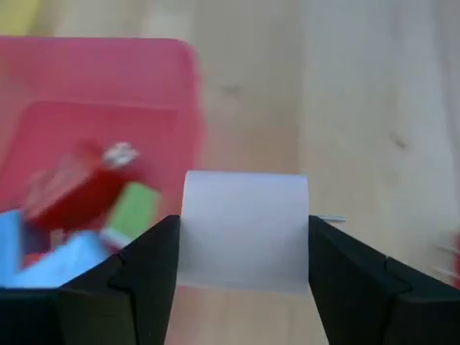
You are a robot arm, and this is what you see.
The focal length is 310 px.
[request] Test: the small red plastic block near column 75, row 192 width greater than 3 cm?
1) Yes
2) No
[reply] 1) Yes
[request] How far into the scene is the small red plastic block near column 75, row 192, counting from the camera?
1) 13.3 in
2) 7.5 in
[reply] 2) 7.5 in
